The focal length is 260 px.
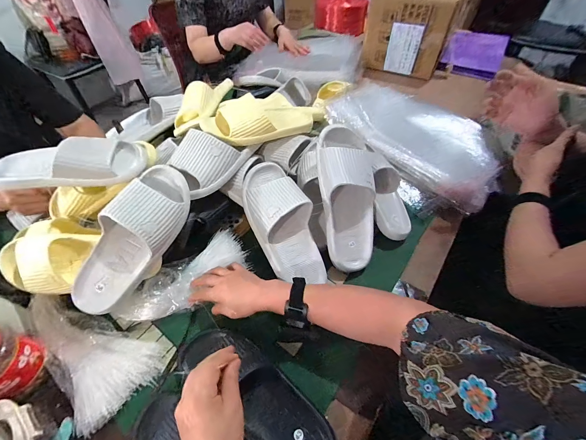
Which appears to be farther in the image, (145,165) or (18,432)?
(145,165)

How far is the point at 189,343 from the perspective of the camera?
444 millimetres

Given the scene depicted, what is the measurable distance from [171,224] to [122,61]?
2.06 meters

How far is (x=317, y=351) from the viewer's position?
44.5cm

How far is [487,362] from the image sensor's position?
252 millimetres

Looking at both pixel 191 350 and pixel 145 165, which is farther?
pixel 145 165

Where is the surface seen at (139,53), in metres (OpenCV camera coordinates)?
(-1.282, -1.396, 2.204)

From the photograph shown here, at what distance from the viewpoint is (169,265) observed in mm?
518

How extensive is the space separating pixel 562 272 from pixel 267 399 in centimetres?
50.3

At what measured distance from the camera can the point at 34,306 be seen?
47.7 centimetres

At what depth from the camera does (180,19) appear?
1.05 m

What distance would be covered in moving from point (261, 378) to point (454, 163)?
2.345 ft

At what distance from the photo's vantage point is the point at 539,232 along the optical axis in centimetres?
45.3

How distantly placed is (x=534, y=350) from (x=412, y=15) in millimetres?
1035

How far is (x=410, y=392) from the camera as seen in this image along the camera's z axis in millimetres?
304

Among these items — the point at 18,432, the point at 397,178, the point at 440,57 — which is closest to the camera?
the point at 18,432

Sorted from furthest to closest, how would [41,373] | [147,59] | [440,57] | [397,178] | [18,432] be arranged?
1. [147,59]
2. [440,57]
3. [397,178]
4. [41,373]
5. [18,432]

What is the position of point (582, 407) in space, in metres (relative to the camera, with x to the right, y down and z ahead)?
(0.211, 0.137, 0.191)

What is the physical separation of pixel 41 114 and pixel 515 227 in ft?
3.96

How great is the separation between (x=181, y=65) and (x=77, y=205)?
3.369 feet

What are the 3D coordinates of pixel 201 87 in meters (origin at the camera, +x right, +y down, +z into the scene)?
(-0.217, -0.316, 0.626)

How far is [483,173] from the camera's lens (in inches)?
25.68

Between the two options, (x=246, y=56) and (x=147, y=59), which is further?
(x=147, y=59)
